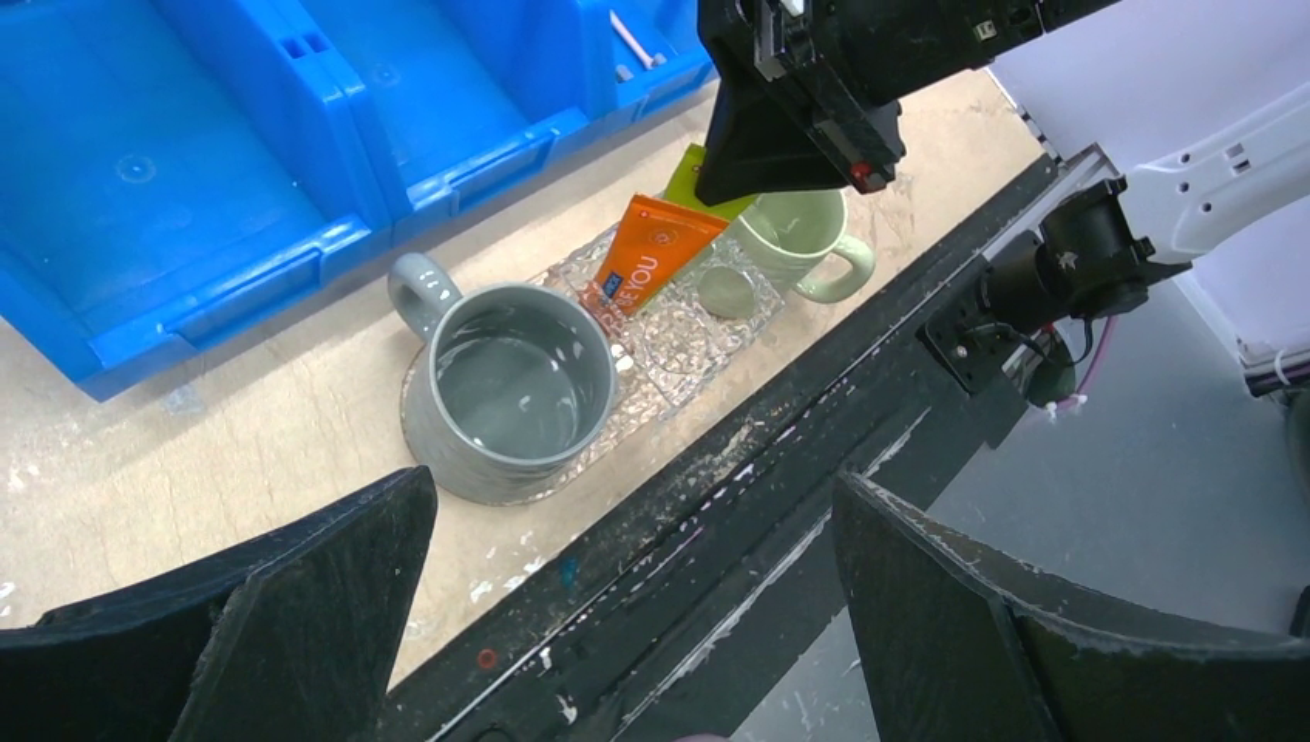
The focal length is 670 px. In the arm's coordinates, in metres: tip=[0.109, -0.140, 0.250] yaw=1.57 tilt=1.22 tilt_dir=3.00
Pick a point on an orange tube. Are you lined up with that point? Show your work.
Orange tube: at (666, 232)
Spot straight below the gripper: (484, 562)
Error right in the picture ≈ 0.050 m
Error up in the picture ≈ 0.137 m
Picture right, in the arm's axes = (cos(yaw), sin(yaw)) = (cos(1.57), sin(1.57)) = (0.001, 1.000)
Picture up, in the arm's axes = (-sin(yaw), cos(yaw)) = (-1.000, 0.001)
Move = error right × picture right + error up × picture up = 0.050 × (0.001, 1.000) + 0.137 × (-1.000, 0.001) = (-0.137, 0.050) m
Goal = tip + move = (0.109, -0.140) + (-0.137, 0.050) = (-0.028, -0.090) m
Length of the move = √((-0.137)² + 0.050²) = 0.146 m
Lined up (within 0.02 m)? 0.146 ≥ 0.02, so no
